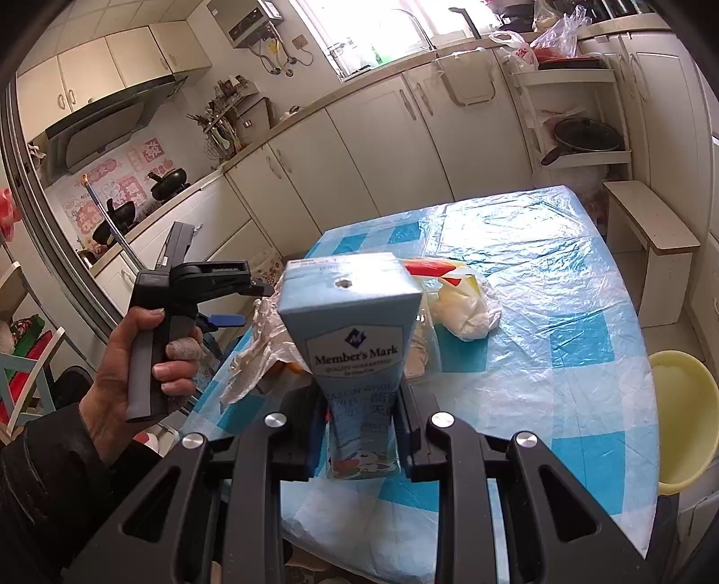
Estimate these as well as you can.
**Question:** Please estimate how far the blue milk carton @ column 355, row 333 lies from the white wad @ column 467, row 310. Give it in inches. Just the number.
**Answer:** 7.3

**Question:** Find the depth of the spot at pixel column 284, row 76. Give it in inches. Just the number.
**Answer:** 51.1

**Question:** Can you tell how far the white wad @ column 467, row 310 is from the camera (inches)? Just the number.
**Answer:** 9.1

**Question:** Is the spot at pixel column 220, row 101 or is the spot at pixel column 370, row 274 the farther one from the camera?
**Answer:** spot at pixel column 220, row 101

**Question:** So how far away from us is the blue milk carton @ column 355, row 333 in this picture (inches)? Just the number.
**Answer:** 2.9

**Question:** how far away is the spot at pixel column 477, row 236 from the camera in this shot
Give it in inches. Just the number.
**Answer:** 13.5

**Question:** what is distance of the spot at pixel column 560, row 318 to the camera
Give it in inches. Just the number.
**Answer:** 7.6

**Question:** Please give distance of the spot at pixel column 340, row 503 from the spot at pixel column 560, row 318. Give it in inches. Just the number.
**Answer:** 9.1

